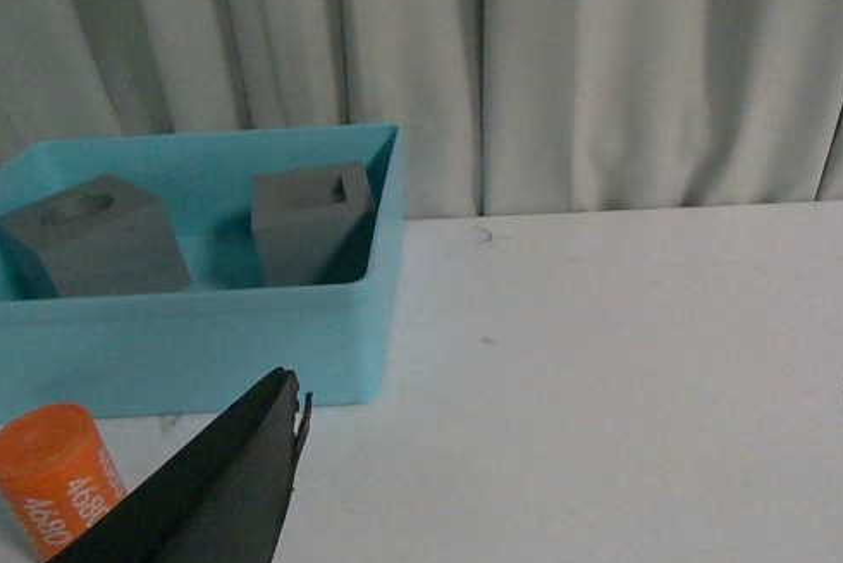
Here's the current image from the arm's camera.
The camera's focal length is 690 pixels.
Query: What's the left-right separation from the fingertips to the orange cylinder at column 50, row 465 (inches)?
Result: 8.5 in to the left
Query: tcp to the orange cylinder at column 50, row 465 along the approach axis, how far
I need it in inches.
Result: 5.6 in
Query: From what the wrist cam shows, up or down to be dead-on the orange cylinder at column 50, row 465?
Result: down
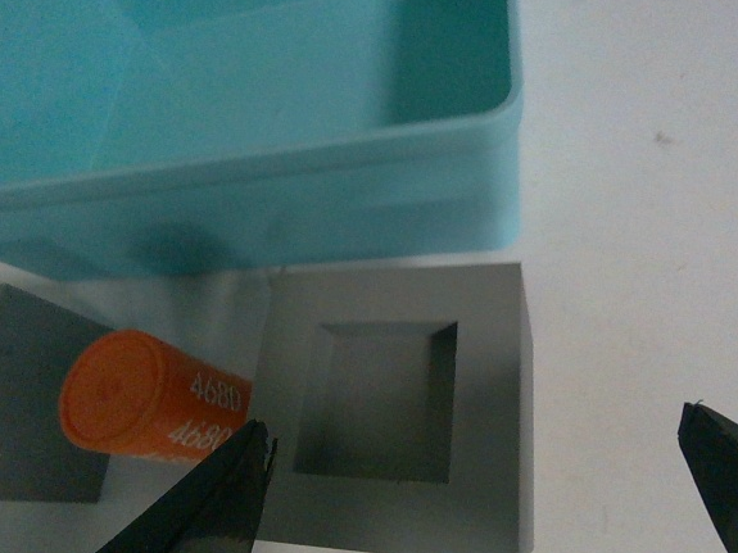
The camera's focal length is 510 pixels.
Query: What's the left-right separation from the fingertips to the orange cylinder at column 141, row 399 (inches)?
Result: 4.2 in to the left
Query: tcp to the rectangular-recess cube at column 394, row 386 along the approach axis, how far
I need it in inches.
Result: 2.5 in
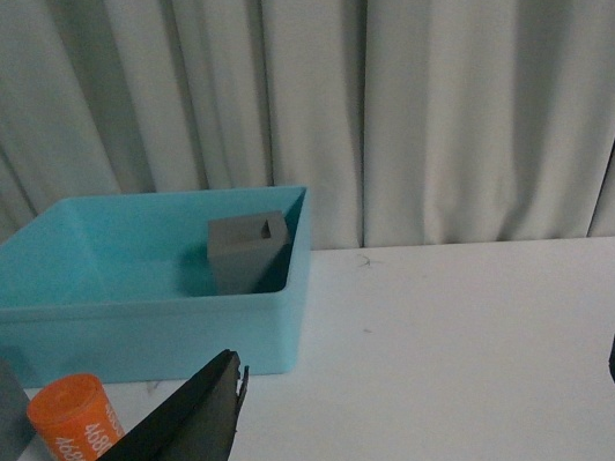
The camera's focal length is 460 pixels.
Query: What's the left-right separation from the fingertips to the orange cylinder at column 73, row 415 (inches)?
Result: 8.5 in to the left
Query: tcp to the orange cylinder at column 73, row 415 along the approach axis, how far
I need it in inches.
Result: 5.5 in
